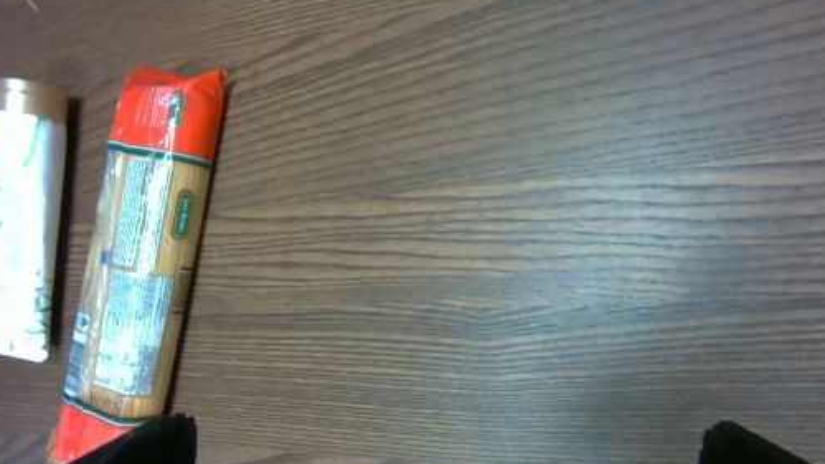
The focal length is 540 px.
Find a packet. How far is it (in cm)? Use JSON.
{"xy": [141, 269], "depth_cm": 35.9}
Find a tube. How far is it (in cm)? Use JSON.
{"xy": [18, 218], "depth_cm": 40.3}
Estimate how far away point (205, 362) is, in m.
0.376
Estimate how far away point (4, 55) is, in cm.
47.3
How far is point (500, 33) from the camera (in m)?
0.330
